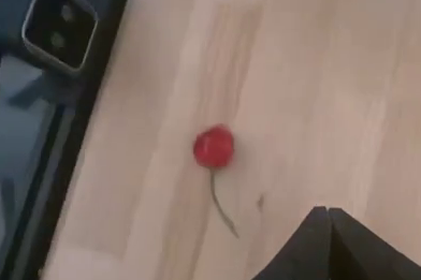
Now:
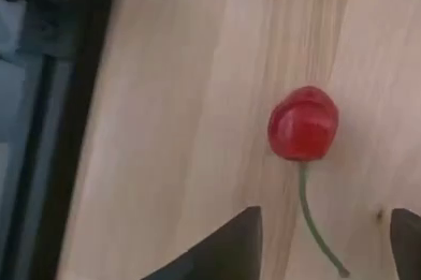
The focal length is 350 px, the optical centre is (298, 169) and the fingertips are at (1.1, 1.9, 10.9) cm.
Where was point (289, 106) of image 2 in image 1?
[206, 136]
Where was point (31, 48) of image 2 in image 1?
[49, 100]
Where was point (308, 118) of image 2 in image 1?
[217, 142]
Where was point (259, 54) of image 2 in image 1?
[193, 108]
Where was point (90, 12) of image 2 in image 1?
[90, 79]
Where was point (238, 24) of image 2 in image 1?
[181, 91]
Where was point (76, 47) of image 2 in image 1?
[78, 100]
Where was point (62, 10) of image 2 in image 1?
[73, 78]
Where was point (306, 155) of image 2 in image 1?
[215, 164]
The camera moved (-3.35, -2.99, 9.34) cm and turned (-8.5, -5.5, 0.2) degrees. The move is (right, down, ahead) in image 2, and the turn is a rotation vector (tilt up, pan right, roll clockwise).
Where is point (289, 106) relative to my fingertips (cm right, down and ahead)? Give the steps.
Same point in image 1: (206, 136)
Lens distortion: small
Corrected for the turn = (206, 136) rotated by (8.5, 5.5, -0.2) degrees = (239, 84)
Disparity in x = 239 - 289 = -50 px
Pixels from centre = 239 - 298 = -59 px
Depth = (focal length · move right - pixels from centre · move ahead) / disparity = (350 · (-3.35) - (-59) · 9.34) / (-50) = (-1172.5 - (-551.06)) / (-50) = -621.44 / (-50) = 12.4 cm
Right of the camera = (x - centre x) · depth / focal length = (289 - 298) · 12.4 / 350 = -0.3 cm
Down from the camera = (y - centre y) · depth / focal length = (106 - 169) · 12.4 / 350 = -2.2 cm
Offset = (right, down, depth) - fingertips = (-0.3, -2.2, 12.4) - (1.1, 1.9, 10.9) = (-1.4, -4.1, 1.5) cm
If I closed now, would that point be between the fingertips? no
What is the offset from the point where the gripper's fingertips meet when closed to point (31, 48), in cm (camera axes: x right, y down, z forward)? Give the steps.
Same point in image 1: (49, 100)
Lens distortion: small
Corrected for the turn = (49, 100) rotated by (8.5, 5.5, -0.2) degrees = (88, 51)
Disparity in x = 88 - 31 = 57 px
Pixels from centre = 88 - 298 = -210 px
Depth = (focal length · move right - pixels from centre · move ahead) / disparity = (350 · (-3.35) - (-210) · 9.34) / 57 = (-1172.5 - (-1961.4)) / 57 = 788.9 / 57 = 13.8 cm
Right of the camera = (x - centre x) · depth / focal length = (31 - 298) · 13.8 / 350 = -10.5 cm
Down from the camera = (y - centre y) · depth / focal length = (48 - 169) · 13.8 / 350 = -4.8 cm
Offset = (right, down, depth) - fingertips = (-10.5, -4.8, 13.8) - (1.1, 1.9, 10.9) = (-11.6, -6.7, 2.9) cm
If I closed now, would that point be between the fingertips? no
